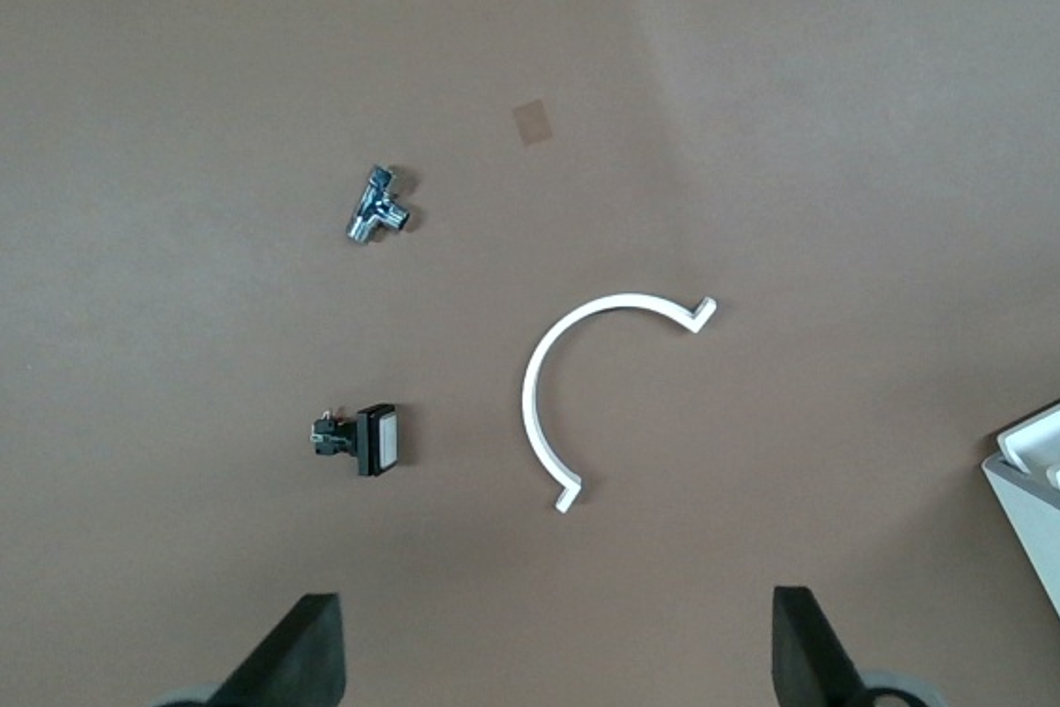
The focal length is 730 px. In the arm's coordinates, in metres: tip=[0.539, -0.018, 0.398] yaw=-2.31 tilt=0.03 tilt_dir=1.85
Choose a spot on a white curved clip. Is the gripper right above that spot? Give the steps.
White curved clip: pixel (696, 320)
Going straight down, the gripper lands at: (604, 349)
Error right in the picture ≈ 0.070 m
Error up in the picture ≈ 0.023 m
Picture right, in the arm's axes = (cos(yaw), sin(yaw)) = (cos(-2.31), sin(-2.31)) = (-0.674, -0.739)
Picture up, in the arm's axes = (-sin(yaw), cos(yaw)) = (0.739, -0.674)
Move = error right × picture right + error up × picture up = 0.070 × (-0.674, -0.739) + 0.023 × (0.739, -0.674) = (-0.030, -0.067) m
Goal = tip + move = (0.539, -0.018) + (-0.030, -0.067) = (0.509, -0.085) m
Distance to move = √((-0.030)² + (-0.067)²) = 0.073 m
Lined up (within 0.02 m)? 0.073 ≥ 0.02, so no
